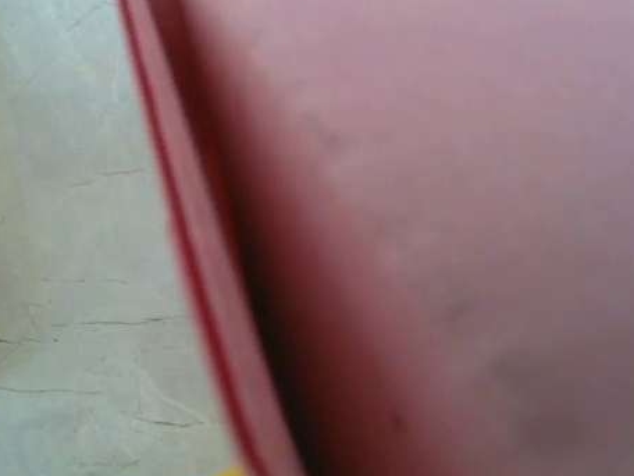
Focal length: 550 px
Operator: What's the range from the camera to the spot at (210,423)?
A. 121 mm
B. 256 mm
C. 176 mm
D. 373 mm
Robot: A.
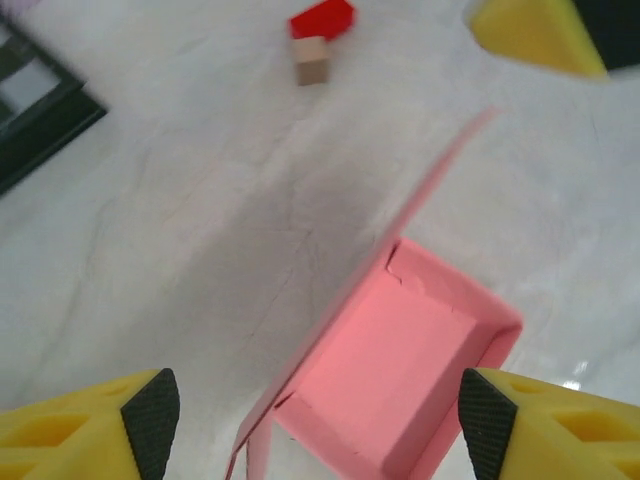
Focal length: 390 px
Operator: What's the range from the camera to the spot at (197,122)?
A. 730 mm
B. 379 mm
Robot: B.
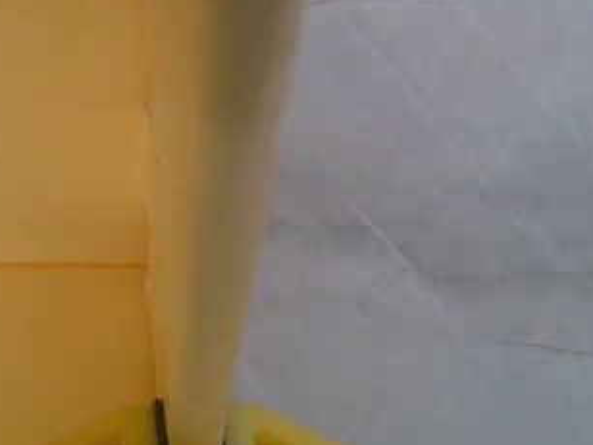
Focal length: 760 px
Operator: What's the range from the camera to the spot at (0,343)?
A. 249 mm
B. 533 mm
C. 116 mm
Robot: C.
